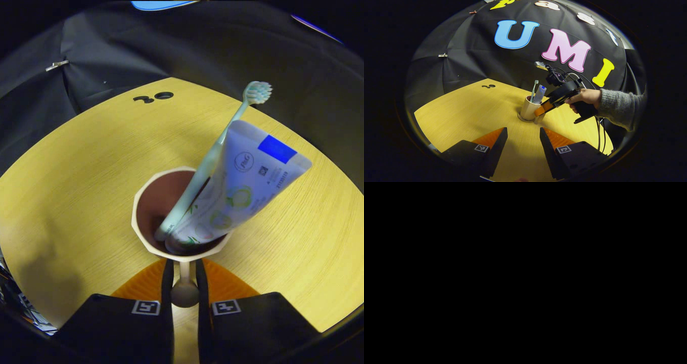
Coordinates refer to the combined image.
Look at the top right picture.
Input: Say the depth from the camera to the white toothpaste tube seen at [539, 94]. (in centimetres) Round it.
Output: The camera is 32 centimetres from the white toothpaste tube seen at [539, 94].
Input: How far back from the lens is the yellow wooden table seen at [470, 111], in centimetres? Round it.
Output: Roughly 28 centimetres from the viewpoint.
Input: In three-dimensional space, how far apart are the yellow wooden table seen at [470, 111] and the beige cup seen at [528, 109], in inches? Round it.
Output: It's about 10 inches.
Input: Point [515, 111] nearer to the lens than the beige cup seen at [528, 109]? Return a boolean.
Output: False
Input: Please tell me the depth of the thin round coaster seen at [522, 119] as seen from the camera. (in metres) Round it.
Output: I'd estimate 0.35 metres.
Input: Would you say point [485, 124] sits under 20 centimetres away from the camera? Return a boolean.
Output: False
